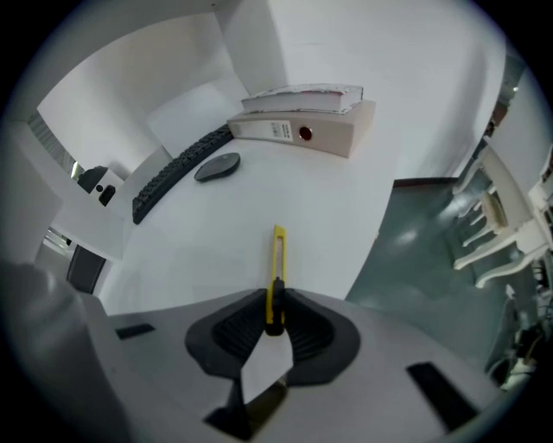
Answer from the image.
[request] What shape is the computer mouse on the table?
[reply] The mouse is a rounded oval.
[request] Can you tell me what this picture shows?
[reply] It is a wide-angle view from a gripper over a white desk with a keyboard, a mouse, a binder with a book on it, and a yellow utility knife.
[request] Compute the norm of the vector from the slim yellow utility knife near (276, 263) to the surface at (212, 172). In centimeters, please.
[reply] Approx. 20.0 cm
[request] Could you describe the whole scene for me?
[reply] A gripper is reaching over a white desk, with a yellow utility knife at its jaws. Further back on the desk are a black keyboard, a dark mouse, and a book resting on a binder. To the right, a greenish floor and some cream-coloured furniture legs can be seen.
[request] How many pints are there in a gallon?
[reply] There are eight pints in a gallon.
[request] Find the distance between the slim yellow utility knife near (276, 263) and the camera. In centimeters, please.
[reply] Approx. 12.5 cm
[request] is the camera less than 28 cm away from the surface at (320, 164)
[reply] Yep
